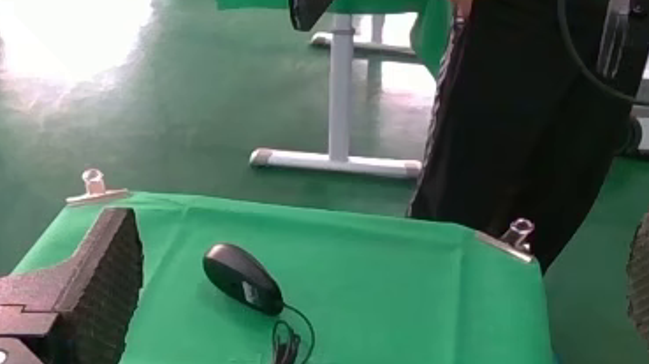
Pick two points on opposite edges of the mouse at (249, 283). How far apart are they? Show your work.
Actual size ≈ 10.0 cm
Endpoints: (207, 251), (283, 308)
Size in the image = √((283 - 207)² + (308 - 251)²) = 95 px
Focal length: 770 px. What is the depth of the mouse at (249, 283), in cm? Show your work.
Distance from the camera = focal length × actual size / size in the image = 770 × 10.0 / 95 = 81.1 cm
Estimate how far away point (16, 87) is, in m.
2.701
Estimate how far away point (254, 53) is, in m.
3.003
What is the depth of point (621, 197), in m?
2.219
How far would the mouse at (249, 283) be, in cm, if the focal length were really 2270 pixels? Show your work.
Distance from the camera = focal length × actual size / size in the image = 2270 × 10.0 / 95 = 238.9 cm
